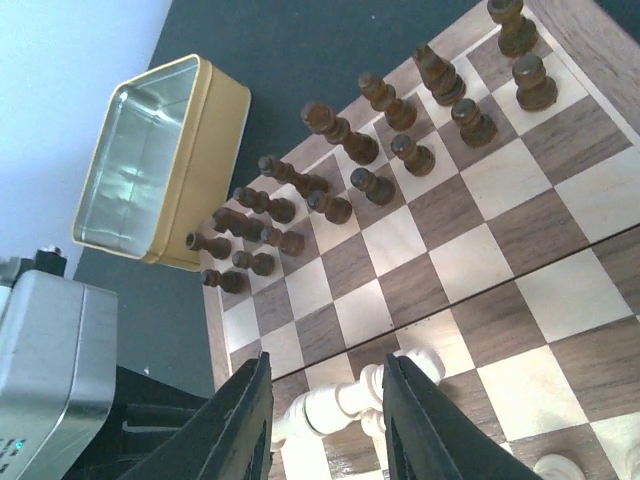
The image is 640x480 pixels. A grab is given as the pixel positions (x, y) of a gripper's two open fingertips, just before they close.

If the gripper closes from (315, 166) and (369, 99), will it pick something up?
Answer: Yes

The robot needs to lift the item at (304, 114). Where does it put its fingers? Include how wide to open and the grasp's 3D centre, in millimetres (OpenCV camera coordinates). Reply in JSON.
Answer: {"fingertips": [[314, 162], [376, 108]], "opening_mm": 45, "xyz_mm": [16, -57, 215]}

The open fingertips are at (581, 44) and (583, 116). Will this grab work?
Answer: No

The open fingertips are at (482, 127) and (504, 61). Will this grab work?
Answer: No

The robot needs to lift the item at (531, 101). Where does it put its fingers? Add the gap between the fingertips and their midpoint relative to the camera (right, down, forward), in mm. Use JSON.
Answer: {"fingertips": [[529, 126], [547, 55]], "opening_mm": 34, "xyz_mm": [99, -67, 172]}

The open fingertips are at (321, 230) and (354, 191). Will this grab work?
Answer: Yes

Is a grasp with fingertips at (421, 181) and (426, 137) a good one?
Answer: Yes

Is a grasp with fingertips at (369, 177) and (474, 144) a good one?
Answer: No

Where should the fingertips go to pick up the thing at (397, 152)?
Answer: [[413, 184], [421, 136]]

